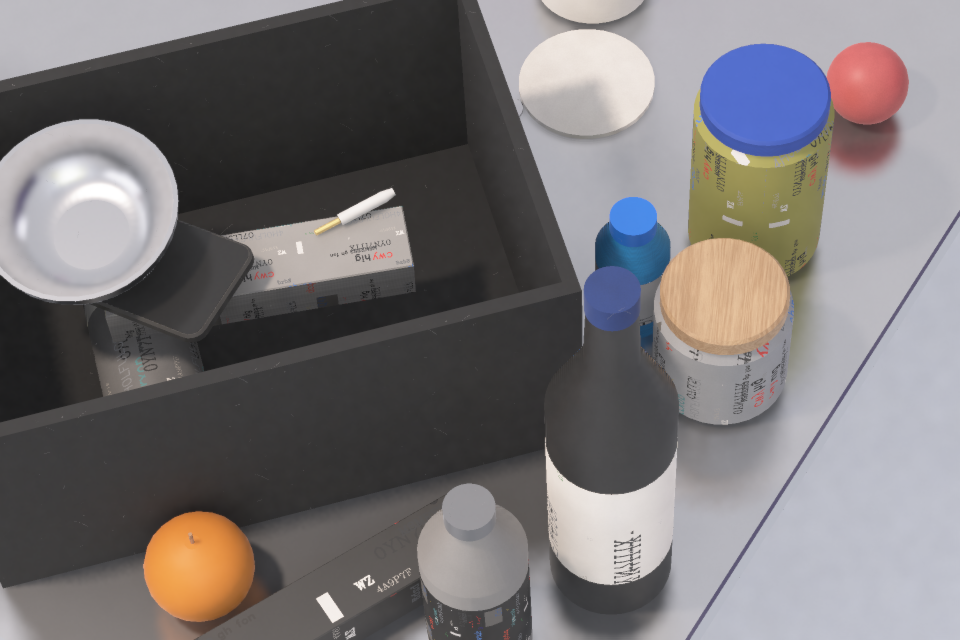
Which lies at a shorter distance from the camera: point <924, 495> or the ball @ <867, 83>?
The ball @ <867, 83>
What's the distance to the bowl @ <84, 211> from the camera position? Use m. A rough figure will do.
~1.6m
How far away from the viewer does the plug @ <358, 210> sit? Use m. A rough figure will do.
~1.6m
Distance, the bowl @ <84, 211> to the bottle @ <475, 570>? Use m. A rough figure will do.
~0.4m
